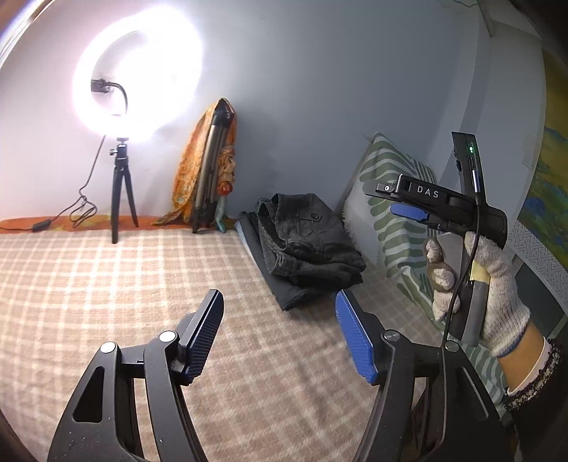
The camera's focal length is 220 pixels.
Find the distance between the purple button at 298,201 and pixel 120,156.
no purple button visible
